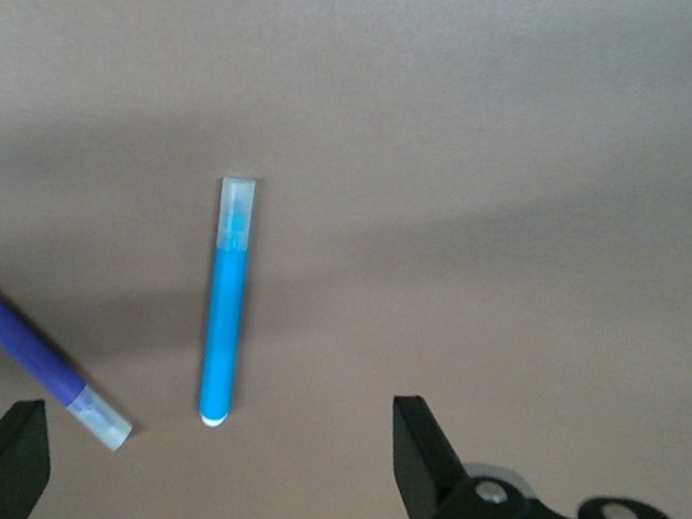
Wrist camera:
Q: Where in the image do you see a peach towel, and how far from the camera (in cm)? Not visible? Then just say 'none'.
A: none
Q: Any blue marker in view?
A: Yep.
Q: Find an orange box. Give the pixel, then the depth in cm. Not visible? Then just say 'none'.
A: none
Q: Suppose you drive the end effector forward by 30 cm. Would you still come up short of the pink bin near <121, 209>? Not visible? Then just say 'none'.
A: none
